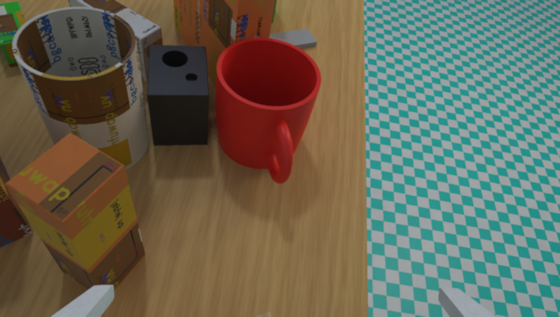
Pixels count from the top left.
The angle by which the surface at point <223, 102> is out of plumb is 1°.
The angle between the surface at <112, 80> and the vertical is 0°.
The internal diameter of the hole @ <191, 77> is 10 millimetres.
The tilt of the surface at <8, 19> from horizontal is 0°.
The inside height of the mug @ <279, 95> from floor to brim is 77 millimetres.
